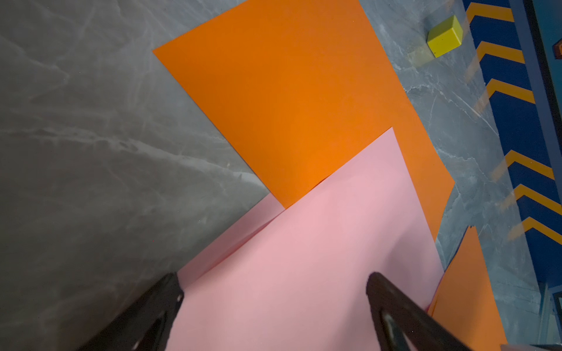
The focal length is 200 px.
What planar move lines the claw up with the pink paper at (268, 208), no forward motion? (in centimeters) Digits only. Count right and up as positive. (0, 1)
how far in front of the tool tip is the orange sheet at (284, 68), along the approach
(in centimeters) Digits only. 10
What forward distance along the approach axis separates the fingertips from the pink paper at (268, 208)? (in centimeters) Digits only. 4
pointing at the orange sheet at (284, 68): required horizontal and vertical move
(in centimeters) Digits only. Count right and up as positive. (1, 9)
